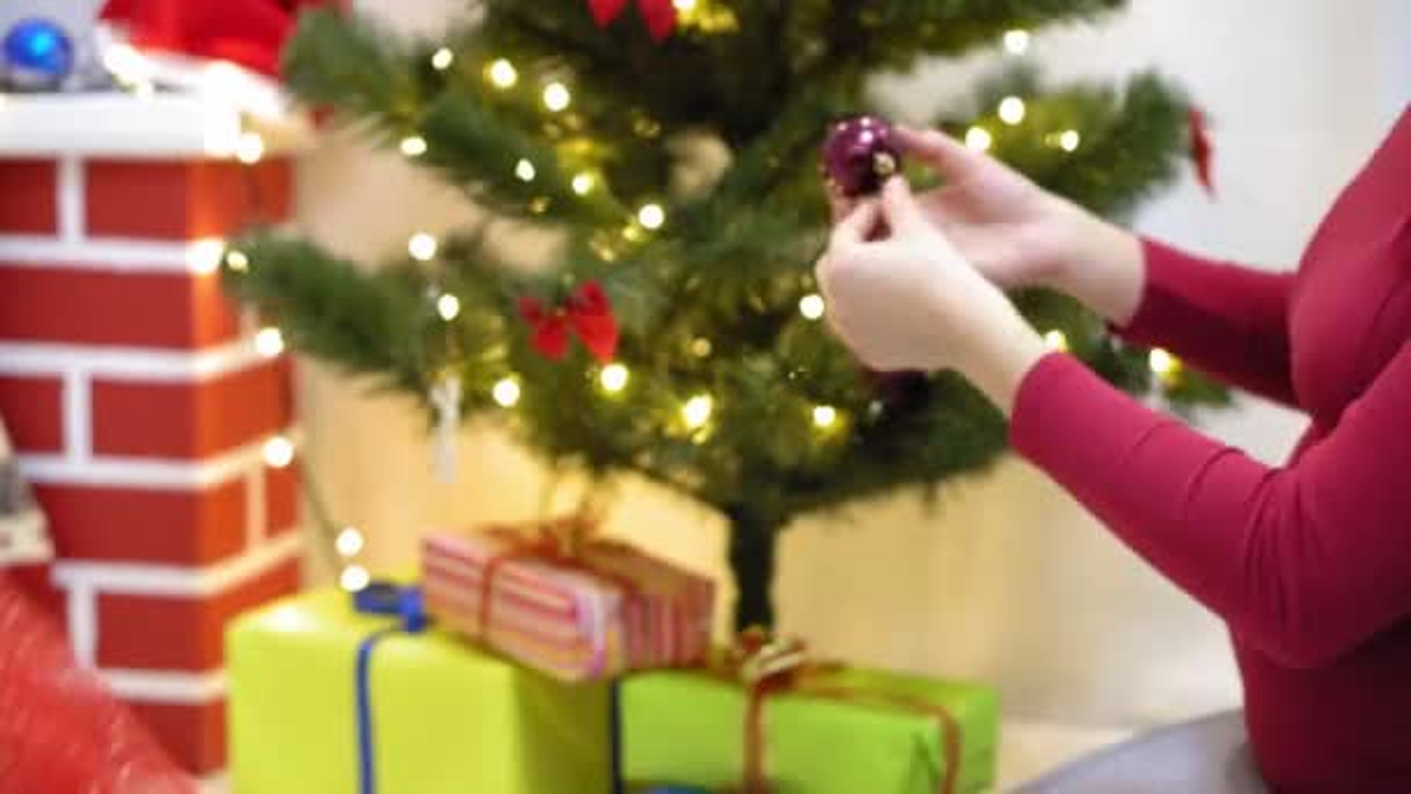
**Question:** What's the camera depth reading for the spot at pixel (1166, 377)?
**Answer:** About 2.01 m

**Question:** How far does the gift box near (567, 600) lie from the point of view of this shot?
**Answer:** About 1.92 m

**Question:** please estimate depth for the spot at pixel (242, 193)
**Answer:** About 2.32 m

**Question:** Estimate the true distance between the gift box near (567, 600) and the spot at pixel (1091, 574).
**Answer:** About 0.61 m

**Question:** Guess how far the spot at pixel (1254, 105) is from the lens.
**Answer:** About 2.24 m

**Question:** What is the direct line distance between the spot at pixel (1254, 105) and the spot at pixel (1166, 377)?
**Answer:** About 0.34 m

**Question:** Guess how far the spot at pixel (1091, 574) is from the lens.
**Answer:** About 2.35 m

